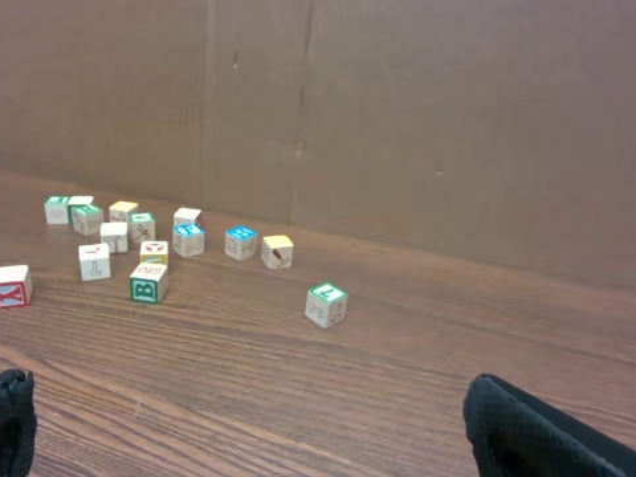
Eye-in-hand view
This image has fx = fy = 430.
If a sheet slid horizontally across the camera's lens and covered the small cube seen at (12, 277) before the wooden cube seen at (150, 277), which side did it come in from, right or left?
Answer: left
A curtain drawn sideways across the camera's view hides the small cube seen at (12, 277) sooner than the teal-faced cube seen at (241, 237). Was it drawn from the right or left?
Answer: left
